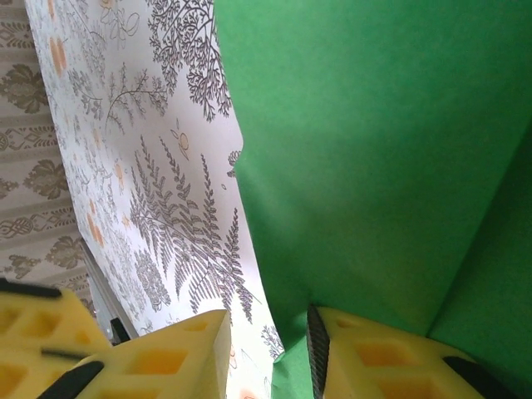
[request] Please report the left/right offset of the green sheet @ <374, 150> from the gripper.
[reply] For the green sheet @ <374, 150>: 21 millimeters to the right.
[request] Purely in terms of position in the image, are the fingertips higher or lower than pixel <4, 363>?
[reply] In the image, the fingertips appear higher than pixel <4, 363>.
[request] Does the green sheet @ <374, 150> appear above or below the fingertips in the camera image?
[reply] The green sheet @ <374, 150> appears above the fingertips in the camera image.
